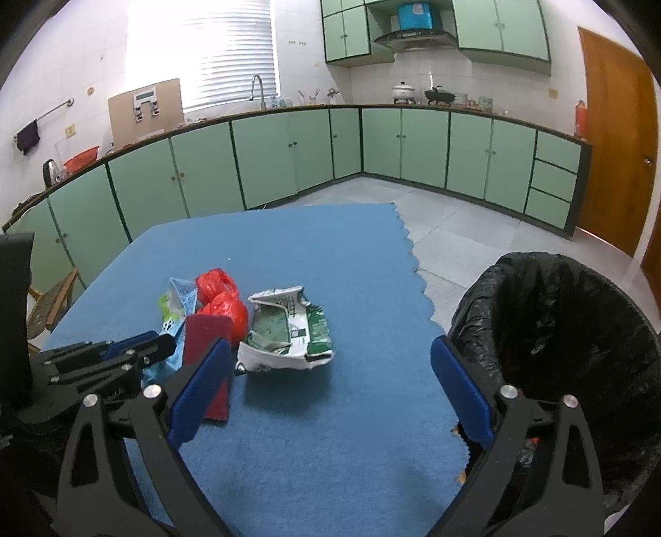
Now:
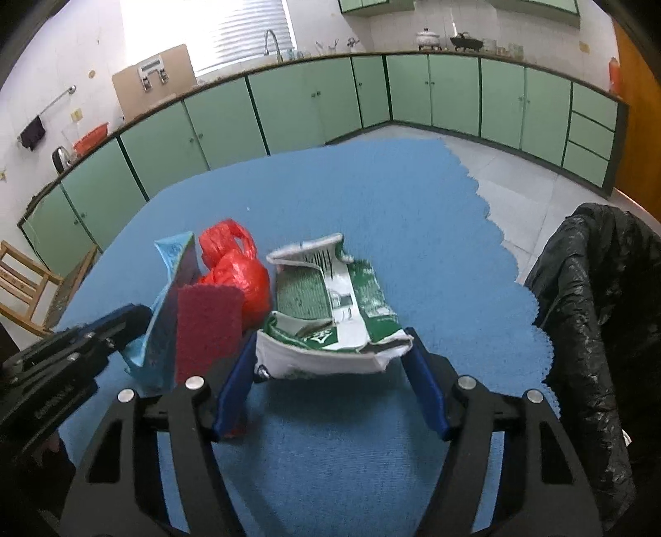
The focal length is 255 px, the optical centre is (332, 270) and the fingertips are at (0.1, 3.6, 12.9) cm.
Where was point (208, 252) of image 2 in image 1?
[204, 291]
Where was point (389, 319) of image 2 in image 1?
[324, 344]
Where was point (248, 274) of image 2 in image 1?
[235, 309]
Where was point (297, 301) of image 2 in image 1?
[268, 330]
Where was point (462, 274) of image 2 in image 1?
[387, 316]
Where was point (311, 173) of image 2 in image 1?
[281, 233]
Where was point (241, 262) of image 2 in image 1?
[230, 301]
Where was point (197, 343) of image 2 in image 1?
[198, 353]
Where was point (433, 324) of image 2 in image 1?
[363, 350]
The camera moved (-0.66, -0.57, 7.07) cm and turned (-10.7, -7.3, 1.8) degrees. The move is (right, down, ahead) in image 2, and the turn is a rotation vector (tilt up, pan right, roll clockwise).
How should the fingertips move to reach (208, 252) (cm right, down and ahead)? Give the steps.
Same point in image 1: (204, 291)
Lens distortion: too large to triangulate
Depth by eye ≈ 16.3 cm
Right of the camera ≈ -8.7 cm
Down from the camera ≈ -1.3 cm
From the fingertips = (right, down, depth) − fingertips = (-8.7, -1.3, 16.3) − (0.1, 3.6, 12.9) = (-8.8, -4.9, 3.4) cm
Between the fingers? no
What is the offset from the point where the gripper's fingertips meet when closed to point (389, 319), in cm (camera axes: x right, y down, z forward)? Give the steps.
Same point in image 1: (324, 344)
Lens distortion: too large to triangulate
Depth by eye ≈ 12.7 cm
Right of the camera = (x − centre x) × depth ÷ focal length = (389 − 332) × 12.7 ÷ 255 = 2.8 cm
Down from the camera = (y − centre y) × depth ÷ focal length = (319 − 270) × 12.7 ÷ 255 = 2.4 cm
From the fingertips = (right, down, depth) − fingertips = (2.8, 2.4, 12.7) − (0.1, 3.6, 12.9) = (2.7, -1.2, -0.2) cm
Between the fingers? maybe
